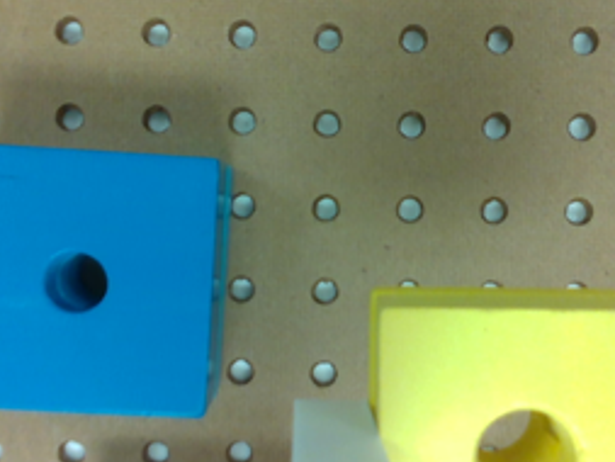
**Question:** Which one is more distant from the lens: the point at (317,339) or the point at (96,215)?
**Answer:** the point at (317,339)

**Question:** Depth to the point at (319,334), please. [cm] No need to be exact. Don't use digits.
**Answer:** twenty-two centimetres

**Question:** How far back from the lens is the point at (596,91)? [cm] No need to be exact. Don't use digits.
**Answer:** twenty-two centimetres

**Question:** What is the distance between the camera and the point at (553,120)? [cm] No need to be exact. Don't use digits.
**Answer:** twenty-two centimetres

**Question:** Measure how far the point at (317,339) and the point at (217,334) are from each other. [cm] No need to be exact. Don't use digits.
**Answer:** three centimetres

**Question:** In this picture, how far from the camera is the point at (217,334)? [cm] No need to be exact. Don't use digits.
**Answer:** twenty-one centimetres

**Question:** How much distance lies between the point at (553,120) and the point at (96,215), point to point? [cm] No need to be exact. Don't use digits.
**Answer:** thirteen centimetres

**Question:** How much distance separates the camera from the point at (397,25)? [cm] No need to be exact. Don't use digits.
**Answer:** twenty-two centimetres

